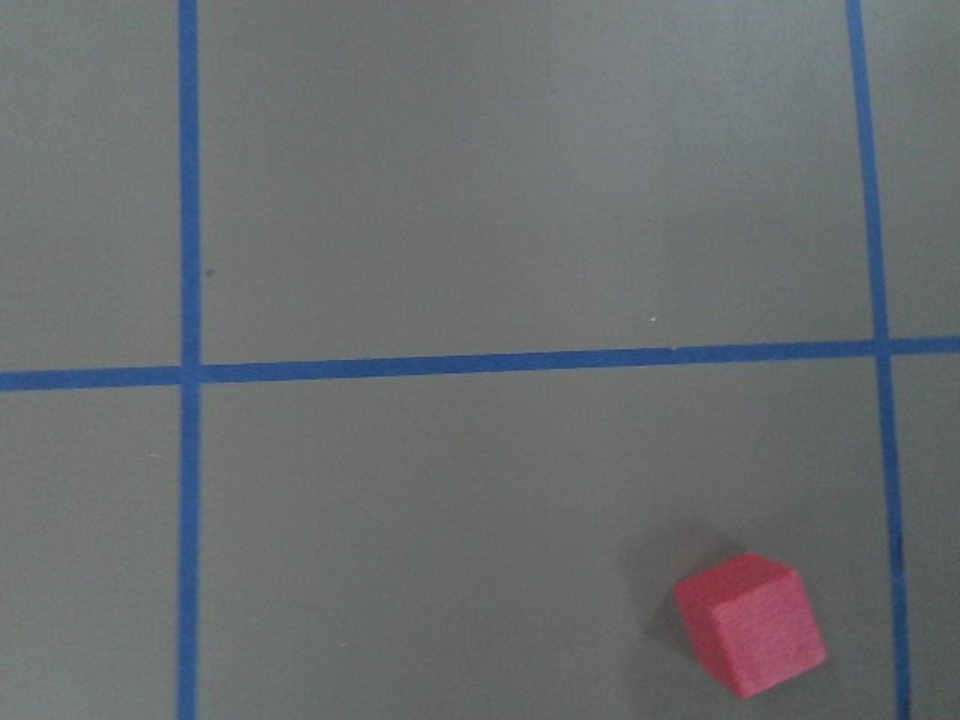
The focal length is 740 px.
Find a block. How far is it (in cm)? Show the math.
Position in the image: (744, 608)
Edges: (725, 562), (777, 683)
Size in pixels = √((777 − 725)² + (683 − 562)²) = 132 px
Physical size ≈ 6.3 cm
Distance from the camera = focal length × physical size ÷ size in pixels = 740 × 6.3 ÷ 132 = 35.3 cm
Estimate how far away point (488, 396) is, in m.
0.38
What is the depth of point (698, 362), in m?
0.40
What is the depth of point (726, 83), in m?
0.41
